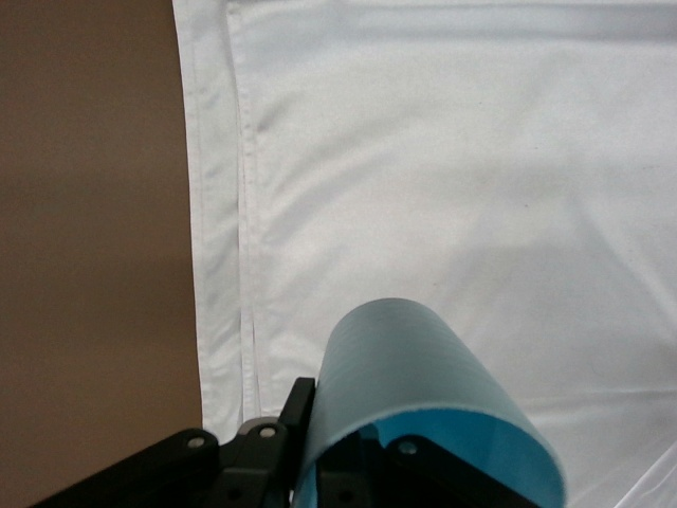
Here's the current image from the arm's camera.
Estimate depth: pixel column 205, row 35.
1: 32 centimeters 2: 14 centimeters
1: 32 centimeters
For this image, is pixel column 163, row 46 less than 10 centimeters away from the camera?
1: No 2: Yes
1: No
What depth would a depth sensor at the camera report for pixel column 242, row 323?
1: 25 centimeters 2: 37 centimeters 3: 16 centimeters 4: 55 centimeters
2: 37 centimeters
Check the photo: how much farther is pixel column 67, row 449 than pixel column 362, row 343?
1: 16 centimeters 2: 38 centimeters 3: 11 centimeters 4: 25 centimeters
4: 25 centimeters
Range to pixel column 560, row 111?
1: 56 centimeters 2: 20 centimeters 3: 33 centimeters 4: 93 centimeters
3: 33 centimeters
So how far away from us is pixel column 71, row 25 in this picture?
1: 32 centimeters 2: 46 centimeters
1: 32 centimeters
